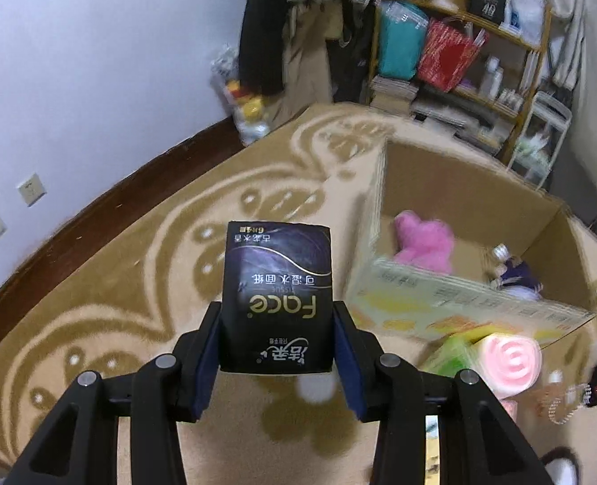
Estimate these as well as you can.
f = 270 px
(1) Give the depth of the surface at 55,296 relative to the camera. (Unit: metres)
Solution: 0.237 metres
(2) Is the surface at 480,100 nearer to the camera than the surface at 336,186, or the other way round?
Solution: the surface at 336,186
(3) Quick one: depth of the surface at 167,200? (Unit: metres)
Solution: 0.357 metres
(4) In this image, is the surface at 238,409 over 0.5 metres away from the camera? (Y/N)
Solution: N
